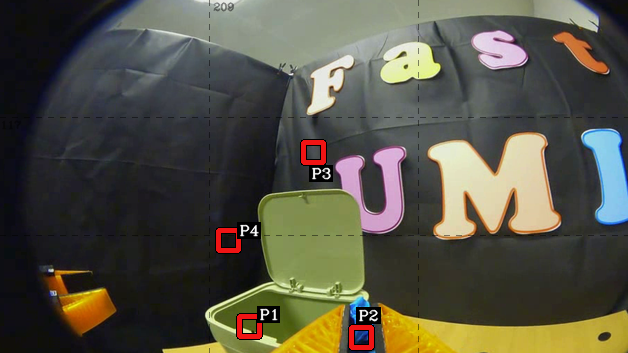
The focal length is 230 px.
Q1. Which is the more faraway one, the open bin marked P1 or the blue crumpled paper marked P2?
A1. the open bin

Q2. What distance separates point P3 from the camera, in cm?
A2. roughly 94.0 cm

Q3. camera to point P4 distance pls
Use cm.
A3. roughly 84.4 cm

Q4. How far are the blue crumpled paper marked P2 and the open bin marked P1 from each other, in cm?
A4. roughly 32.5 cm

